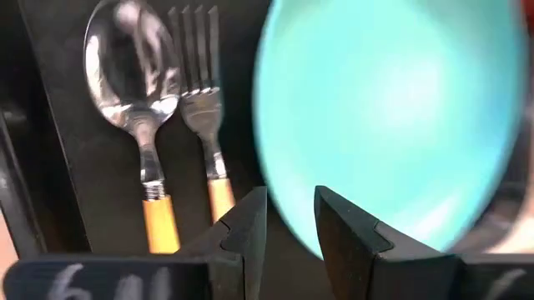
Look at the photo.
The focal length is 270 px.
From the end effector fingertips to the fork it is 0.08 meters.
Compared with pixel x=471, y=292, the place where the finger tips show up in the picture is higher.
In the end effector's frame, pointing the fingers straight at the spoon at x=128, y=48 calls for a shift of 0.08 meters left and 0.06 meters up.
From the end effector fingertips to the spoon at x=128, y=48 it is 0.11 meters.
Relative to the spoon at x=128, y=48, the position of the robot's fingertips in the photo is lower.
